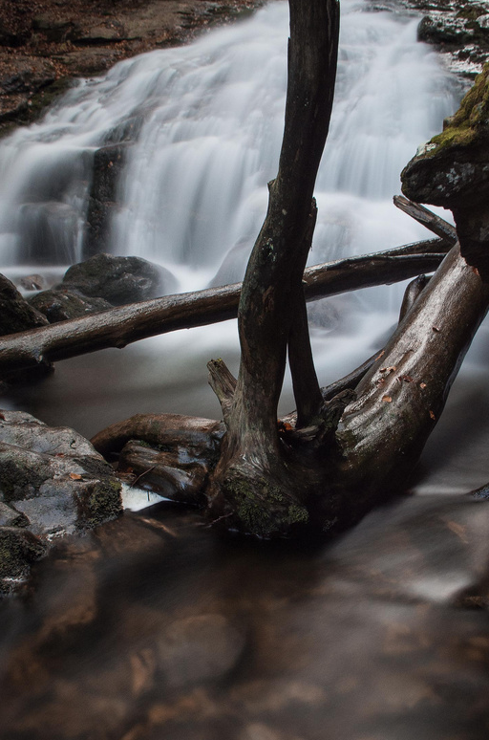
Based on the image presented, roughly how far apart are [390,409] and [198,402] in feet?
8.28

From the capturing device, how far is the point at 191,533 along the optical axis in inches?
142

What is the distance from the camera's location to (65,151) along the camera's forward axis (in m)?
10.9

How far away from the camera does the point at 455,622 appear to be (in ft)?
8.61

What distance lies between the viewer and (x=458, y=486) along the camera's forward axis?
3977 mm

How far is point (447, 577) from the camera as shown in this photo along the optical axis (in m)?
2.98

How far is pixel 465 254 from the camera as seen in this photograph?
3108 mm

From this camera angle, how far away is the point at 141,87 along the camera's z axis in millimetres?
12753

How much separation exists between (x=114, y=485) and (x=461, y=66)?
10831mm

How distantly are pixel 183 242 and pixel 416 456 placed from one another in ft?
21.9

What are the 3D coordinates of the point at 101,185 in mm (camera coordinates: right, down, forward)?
(-2332, -3000, 10477)

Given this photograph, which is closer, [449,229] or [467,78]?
[449,229]

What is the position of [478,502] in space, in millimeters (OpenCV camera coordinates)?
(1398, 791, 3639)

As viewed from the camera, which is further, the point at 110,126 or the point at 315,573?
the point at 110,126

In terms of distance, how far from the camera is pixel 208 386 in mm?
6348

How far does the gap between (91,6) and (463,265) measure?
16262 millimetres

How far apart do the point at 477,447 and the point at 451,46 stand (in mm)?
10387

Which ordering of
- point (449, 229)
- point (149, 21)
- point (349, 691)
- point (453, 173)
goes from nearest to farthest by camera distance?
1. point (349, 691)
2. point (453, 173)
3. point (449, 229)
4. point (149, 21)

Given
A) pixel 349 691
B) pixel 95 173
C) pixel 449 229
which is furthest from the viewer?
pixel 95 173

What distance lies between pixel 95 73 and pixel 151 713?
46.1ft

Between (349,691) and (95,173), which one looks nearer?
(349,691)

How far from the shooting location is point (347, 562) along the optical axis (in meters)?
3.23

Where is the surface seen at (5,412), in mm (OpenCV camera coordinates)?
(-1796, 326, 4700)
